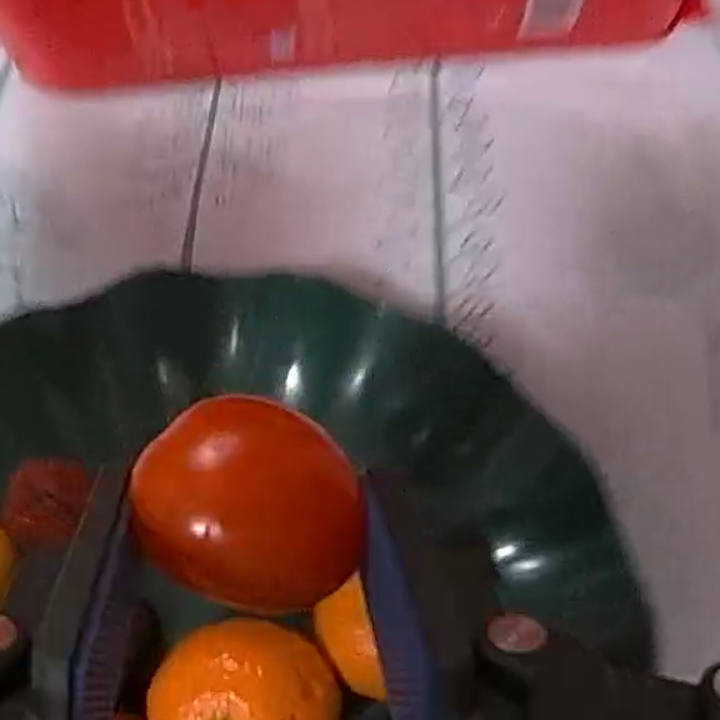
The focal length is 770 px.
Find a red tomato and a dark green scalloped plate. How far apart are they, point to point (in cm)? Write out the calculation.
Red tomato: pixel (248, 503), depth ≈ 10.5 cm
Dark green scalloped plate: pixel (89, 379), depth ≈ 22.7 cm
Offset across the image ≈ 4.8 cm
Depth offset = 22.7 − 10.5 = 12.2 cm
Distance = √(offset across the image² + depth offset²) = √(4.8² + 12.2²) = 13.1 cm
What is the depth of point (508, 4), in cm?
24.7
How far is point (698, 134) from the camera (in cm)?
24.9
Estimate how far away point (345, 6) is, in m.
0.248
